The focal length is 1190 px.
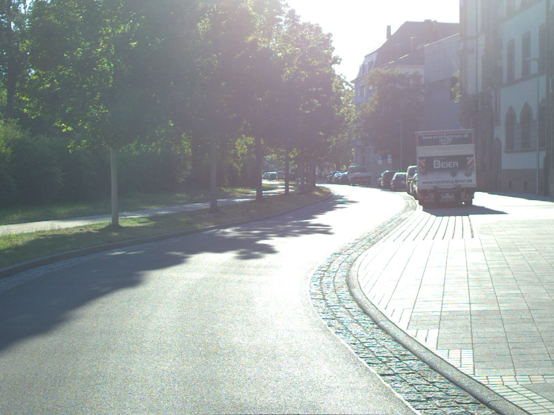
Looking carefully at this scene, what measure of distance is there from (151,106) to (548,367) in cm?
1975

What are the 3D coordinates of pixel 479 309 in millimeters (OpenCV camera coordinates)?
(2121, 1059, 12432)

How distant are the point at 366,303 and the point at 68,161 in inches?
1084

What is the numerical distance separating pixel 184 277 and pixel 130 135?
431 inches

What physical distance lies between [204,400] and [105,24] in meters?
19.5

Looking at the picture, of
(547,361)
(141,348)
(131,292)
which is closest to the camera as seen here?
(547,361)

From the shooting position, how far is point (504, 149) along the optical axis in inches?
3032

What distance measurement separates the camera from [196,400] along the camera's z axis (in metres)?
7.71

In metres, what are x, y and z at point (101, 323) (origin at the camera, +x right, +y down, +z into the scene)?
(-1.70, 1.12, 11.47)

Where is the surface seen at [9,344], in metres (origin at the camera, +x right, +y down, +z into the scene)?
(-2.30, 1.18, 10.21)

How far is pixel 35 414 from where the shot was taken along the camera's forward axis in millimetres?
7368

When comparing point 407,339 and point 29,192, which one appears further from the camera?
point 29,192

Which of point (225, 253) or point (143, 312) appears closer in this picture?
point (143, 312)

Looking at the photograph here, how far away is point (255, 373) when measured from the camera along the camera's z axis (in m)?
8.82

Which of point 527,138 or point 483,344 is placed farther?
point 527,138

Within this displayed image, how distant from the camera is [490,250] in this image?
2003 cm

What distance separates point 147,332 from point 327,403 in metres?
3.36

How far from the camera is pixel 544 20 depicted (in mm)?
66801

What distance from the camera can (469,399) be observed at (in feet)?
26.7

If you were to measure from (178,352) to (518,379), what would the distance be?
2.78 metres

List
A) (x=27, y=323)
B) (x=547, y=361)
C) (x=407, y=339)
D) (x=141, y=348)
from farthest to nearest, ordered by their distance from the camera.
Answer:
(x=27, y=323), (x=407, y=339), (x=141, y=348), (x=547, y=361)

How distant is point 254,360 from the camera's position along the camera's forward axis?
9.46 m

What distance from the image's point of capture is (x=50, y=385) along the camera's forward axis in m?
8.32
